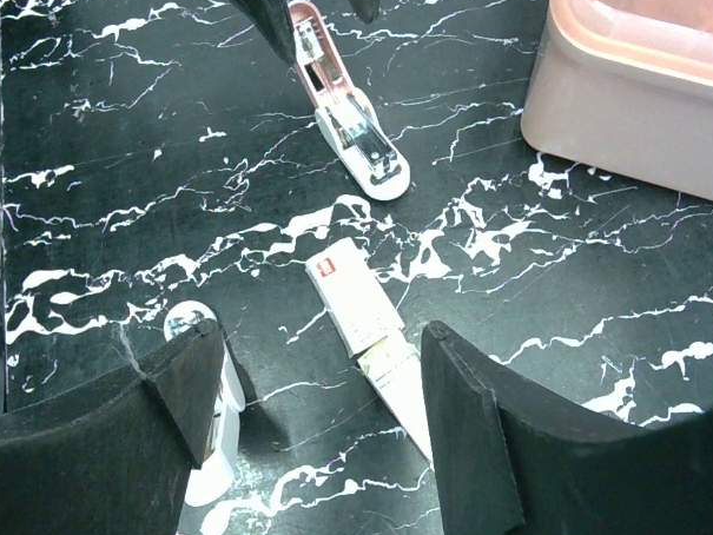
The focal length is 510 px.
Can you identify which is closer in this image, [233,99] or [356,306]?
[356,306]

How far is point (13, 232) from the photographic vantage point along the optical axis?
0.971ft

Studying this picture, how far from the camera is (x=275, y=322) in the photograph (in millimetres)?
277

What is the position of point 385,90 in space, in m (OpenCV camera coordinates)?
(0.018, -0.108, 0.311)

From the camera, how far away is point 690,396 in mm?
261

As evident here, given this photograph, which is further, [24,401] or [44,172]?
[44,172]

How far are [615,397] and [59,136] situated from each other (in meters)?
0.353

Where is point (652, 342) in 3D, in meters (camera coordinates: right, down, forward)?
(0.154, 0.039, 0.268)

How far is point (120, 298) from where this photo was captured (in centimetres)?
28.4

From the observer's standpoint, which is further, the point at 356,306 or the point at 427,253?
the point at 427,253

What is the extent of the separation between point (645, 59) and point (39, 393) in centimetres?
32.3

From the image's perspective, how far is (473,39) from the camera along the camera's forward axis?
0.318 metres

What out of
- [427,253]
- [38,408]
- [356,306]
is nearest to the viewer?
[38,408]

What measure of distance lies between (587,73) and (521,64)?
0.382 feet

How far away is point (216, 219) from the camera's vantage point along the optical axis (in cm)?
29.3

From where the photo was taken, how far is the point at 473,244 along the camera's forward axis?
0.934ft

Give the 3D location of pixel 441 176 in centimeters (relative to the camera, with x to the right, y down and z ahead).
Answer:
(4.9, -5.3, 29.6)

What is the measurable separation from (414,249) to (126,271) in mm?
163

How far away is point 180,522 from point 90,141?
0.271 meters

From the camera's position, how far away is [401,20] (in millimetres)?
323

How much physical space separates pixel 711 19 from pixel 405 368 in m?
0.183

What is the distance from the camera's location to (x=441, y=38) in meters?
0.319

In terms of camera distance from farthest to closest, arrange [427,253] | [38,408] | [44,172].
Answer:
[44,172], [427,253], [38,408]
